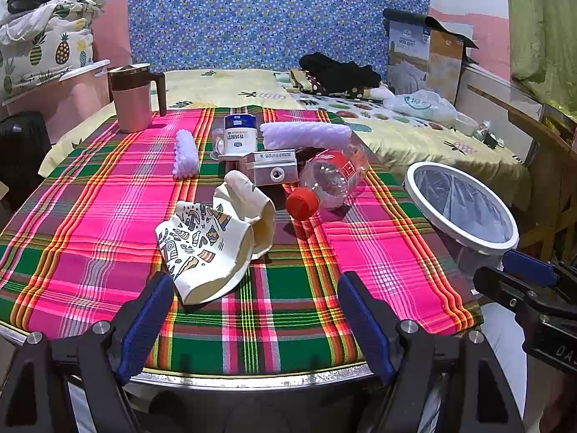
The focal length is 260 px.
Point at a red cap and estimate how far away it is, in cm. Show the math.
Position in the image: (303, 201)
Opposite edges: (290, 214), (314, 192)
Span in pixels = sqrt((314 - 290)^2 + (214 - 192)^2) = 33 px
True span ≈ 3.1 cm
Depth = focal length * true span / span in pixels = 260 * 3.1 / 33 = 24.4 cm
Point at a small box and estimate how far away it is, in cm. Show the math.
Position in the image: (265, 167)
Opposite edges: (267, 150), (269, 184)
Span in pixels = sqrt((269 - 267)^2 + (184 - 150)^2) = 34 px
True span ≈ 3.6 cm
Depth = focal length * true span / span in pixels = 260 * 3.6 / 34 = 27.5 cm
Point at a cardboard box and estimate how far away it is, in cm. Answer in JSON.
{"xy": [426, 54], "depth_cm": 93.3}
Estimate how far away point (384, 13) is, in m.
1.102
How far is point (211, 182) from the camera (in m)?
0.331
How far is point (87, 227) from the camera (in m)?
0.248
